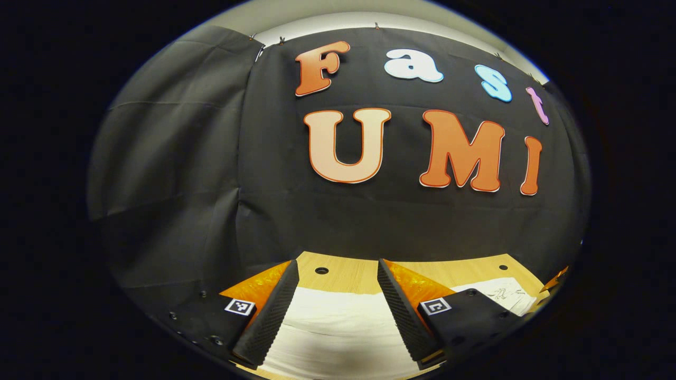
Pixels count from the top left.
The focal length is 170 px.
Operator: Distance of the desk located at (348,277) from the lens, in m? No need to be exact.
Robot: Depth: 0.57 m.
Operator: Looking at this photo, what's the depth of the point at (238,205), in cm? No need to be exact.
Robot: Roughly 64 cm from the viewpoint.
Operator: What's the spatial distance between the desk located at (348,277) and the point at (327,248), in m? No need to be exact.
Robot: Somewhere around 0.21 m.
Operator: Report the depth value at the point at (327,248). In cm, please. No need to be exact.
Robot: Somewhere near 75 cm.
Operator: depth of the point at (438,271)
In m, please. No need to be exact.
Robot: Around 0.47 m.
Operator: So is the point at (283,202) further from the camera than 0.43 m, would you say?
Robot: Yes.
